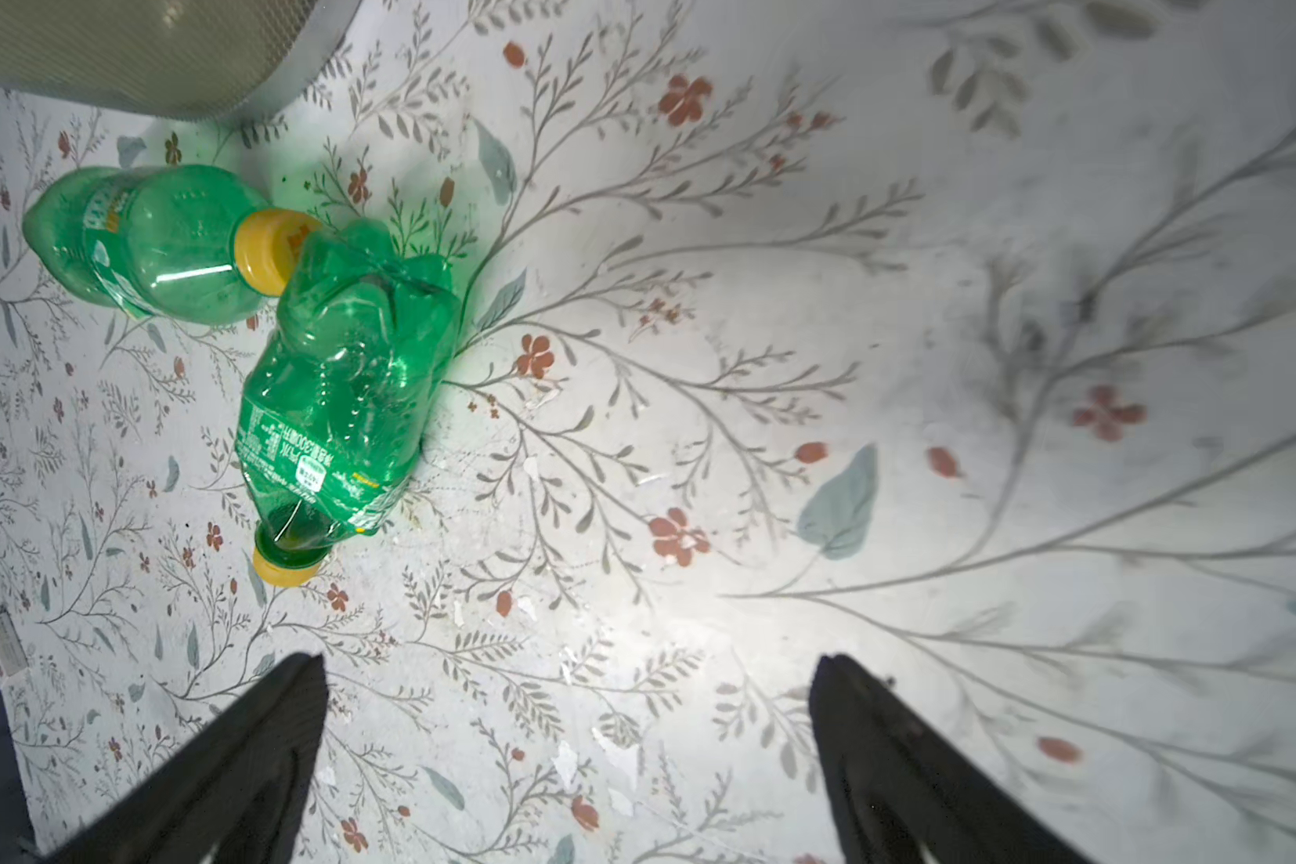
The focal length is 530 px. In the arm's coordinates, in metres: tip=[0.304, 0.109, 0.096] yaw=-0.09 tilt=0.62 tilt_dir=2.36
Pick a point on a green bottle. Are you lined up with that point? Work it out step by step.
Green bottle: at (338, 388)
Spot straight below the gripper: (692, 528)
Offset right in the picture: about -0.110 m
Offset up in the picture: about 0.041 m
Picture right, in the arm's axes = (cos(yaw), sin(yaw)) = (cos(-0.09), sin(-0.09)) = (0.996, -0.090)
Picture up, in the arm's axes = (-sin(yaw), cos(yaw)) = (0.090, 0.996)
Move = offset right * picture right + offset up * picture up = -0.110 * (0.996, -0.090) + 0.041 * (0.090, 0.996) = (-0.106, 0.051) m
Goal = tip + move = (0.304, 0.109) + (-0.106, 0.051) = (0.198, 0.160) m
Distance to move = sqrt((-0.106)^2 + 0.051^2) = 0.118 m
Lined up (within 0.02 m)? 0.118 >= 0.02, so no
